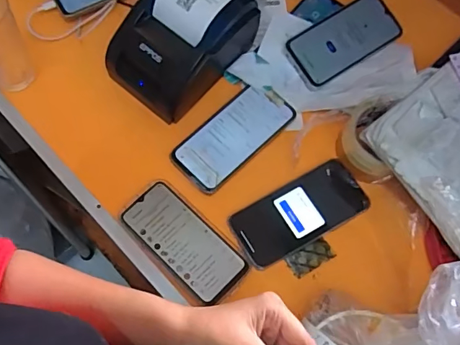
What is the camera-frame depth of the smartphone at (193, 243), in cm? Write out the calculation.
Opposite edges: (138, 197), (230, 290)
Actual size across the line of sight ≈ 16.2 cm
Size in pixels = √((230 - 138)² + (290 - 197)²) = 131 px
Focal length ≈ 450 px
Distance = focal length · actual size / size in pixels = 450 · 16.2 / 131 = 55.6 cm
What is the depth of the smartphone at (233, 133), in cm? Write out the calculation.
Opposite edges: (187, 177), (278, 95)
Actual size across the line of sight ≈ 16.5 cm
Size in pixels = √((278 - 187)² + (177 - 95)²) = 122 px
Distance = focal length · actual size / size in pixels = 450 · 16.5 / 122 = 60.9 cm
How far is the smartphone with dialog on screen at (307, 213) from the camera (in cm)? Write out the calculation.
Opposite edges: (242, 248), (356, 180)
Actual size across the line of sight ≈ 16.7 cm
Size in pixels = √((356 - 242)² + (248 - 180)²) = 133 px
Distance = focal length · actual size / size in pixels = 450 · 16.7 / 133 = 56.5 cm
